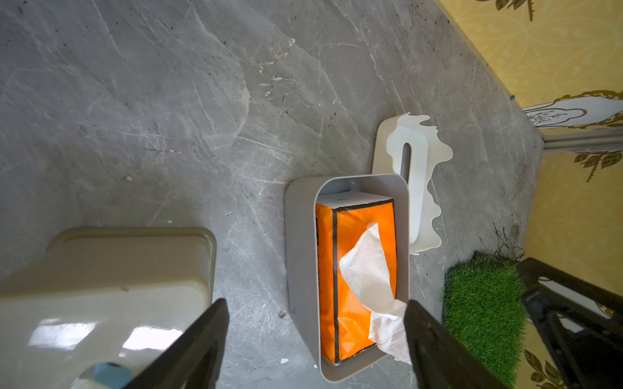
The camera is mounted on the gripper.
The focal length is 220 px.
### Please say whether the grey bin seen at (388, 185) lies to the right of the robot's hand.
yep

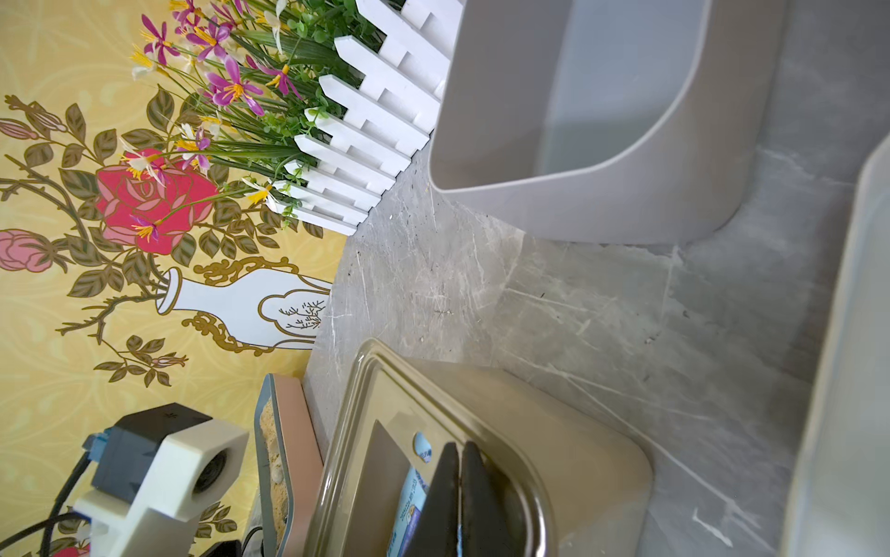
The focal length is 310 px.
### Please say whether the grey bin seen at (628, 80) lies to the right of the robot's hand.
yep

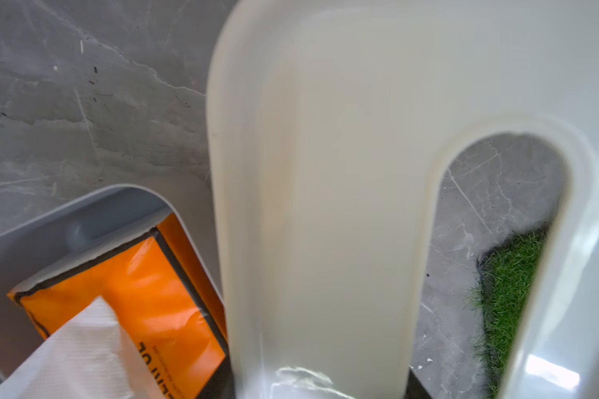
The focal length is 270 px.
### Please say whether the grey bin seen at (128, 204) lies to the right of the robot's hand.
nope

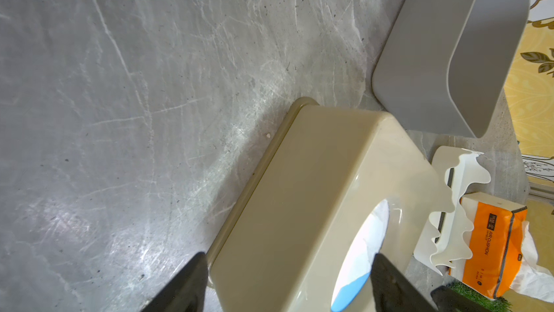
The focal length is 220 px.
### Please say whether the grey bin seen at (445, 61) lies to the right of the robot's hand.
yep

